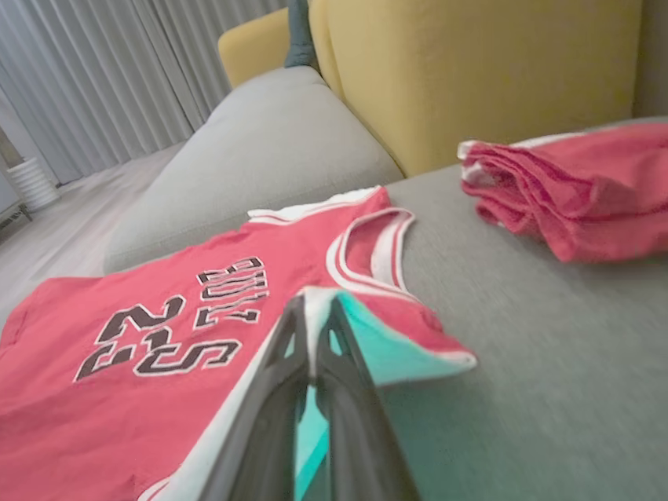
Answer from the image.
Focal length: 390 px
The garment located at (121, 356) nearer to the lens than the yellow cushion located at (474, 49)?
Yes
How much distance separates the camera from the surface at (52, 89) in cm?
338.7 cm
What distance separates the surface at (643, 202) from the camera in cm?
22.0 cm
